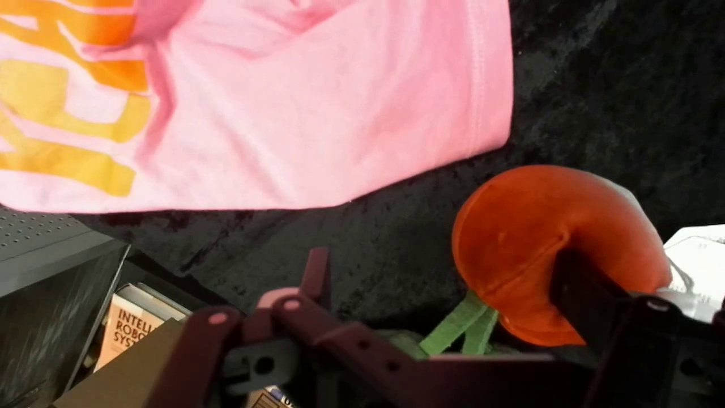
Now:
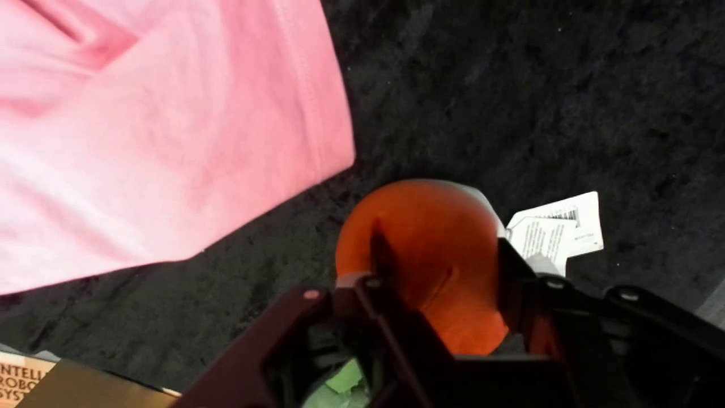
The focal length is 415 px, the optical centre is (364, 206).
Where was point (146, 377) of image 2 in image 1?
hidden
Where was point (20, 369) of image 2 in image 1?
[136, 320]
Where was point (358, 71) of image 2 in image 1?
[528, 56]
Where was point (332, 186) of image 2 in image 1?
[478, 165]
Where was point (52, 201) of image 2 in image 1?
[240, 137]
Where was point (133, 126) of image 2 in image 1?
[325, 76]
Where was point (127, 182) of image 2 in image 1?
[306, 125]
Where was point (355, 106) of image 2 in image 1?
[517, 91]
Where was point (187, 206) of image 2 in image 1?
[350, 154]
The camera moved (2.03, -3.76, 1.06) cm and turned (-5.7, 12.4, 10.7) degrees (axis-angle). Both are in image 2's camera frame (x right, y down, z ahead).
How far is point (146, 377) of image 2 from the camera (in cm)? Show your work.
In image 1: hidden, so can't triangulate
Depth by eye ≈ 24.7 cm
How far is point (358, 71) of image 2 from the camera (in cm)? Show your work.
In image 1: (528, 56)
Lens distortion: small
Corrected for the turn = (528, 56) rotated by (5.7, -12.4, -10.7) degrees = (403, -3)
Parallax in y = -3 − 71 = -74 px
Pixels from centre = -3 − 206 = -209 px
Depth = (focal length × move down − pixels from centre × move ahead) ÷ parallax = (415 × (-3.76) − (-209) × 1.06) ÷ (-74) = (-1560.4 − (-221.54)) ÷ (-74) = -1338.86 ÷ (-74) = 18.1 cm
